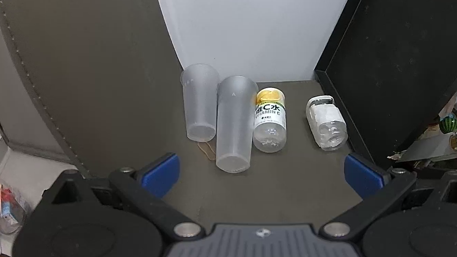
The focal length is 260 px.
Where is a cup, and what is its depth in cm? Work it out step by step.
Location: (199, 78)
Opposite edges: (184, 102), (217, 102)
Size in the image = 217 - 184 = 33 px
True size ≈ 6.4 cm
Depth = focal length · true size / size in the image = 260 · 6.4 / 33 = 50.4 cm
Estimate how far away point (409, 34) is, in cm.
41.9
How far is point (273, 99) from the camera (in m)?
0.506
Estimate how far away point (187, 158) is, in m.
0.425
